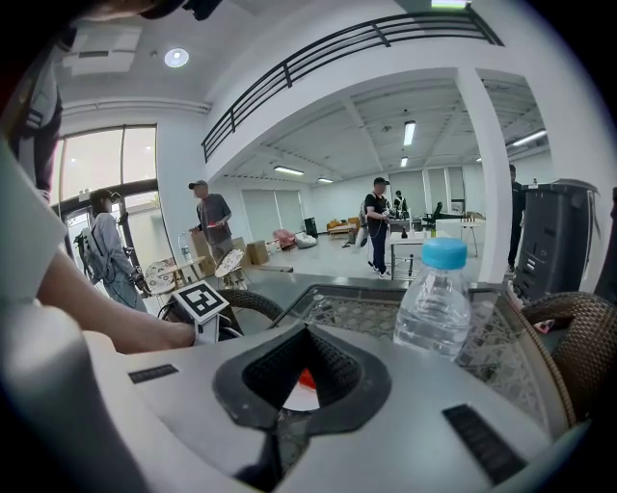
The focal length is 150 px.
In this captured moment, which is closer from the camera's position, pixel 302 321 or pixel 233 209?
pixel 302 321

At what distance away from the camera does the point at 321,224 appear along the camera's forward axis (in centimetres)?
609.9

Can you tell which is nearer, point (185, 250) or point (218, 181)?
point (185, 250)

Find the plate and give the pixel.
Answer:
(301, 395)

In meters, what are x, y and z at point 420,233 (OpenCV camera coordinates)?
(1.246, -0.215, 1.397)

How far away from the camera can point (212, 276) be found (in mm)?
3041

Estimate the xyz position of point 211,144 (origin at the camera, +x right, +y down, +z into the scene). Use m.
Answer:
(-2.375, -2.619, 2.660)

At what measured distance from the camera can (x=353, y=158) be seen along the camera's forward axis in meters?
3.819

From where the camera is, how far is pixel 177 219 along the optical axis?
263.1 centimetres

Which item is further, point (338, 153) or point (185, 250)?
point (338, 153)

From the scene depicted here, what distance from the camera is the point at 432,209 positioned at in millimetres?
4415

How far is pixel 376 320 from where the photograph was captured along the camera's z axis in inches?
12.03

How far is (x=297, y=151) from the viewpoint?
10.009 feet

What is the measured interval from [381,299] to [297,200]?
5882mm

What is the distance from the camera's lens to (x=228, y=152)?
2.230 metres

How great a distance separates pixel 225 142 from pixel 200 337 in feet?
11.156

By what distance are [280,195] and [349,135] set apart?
10.936 ft

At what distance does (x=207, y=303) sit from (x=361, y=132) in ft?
10.809
